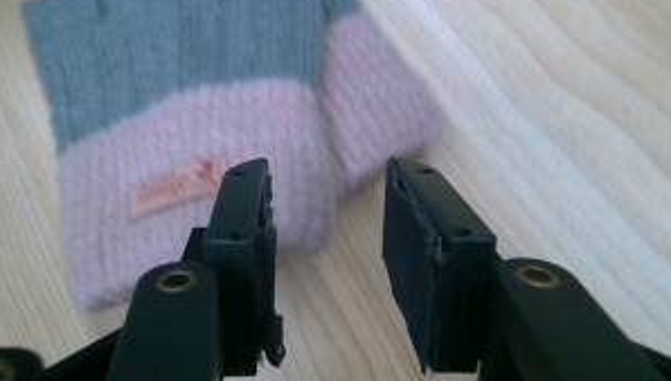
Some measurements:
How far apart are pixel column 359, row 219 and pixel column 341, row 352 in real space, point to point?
4.1 cm.

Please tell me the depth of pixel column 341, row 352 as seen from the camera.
15.2 cm.

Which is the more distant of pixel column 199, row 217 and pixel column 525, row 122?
Pixel column 525, row 122.

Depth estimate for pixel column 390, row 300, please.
15.5 cm.

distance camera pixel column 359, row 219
16.0 cm.

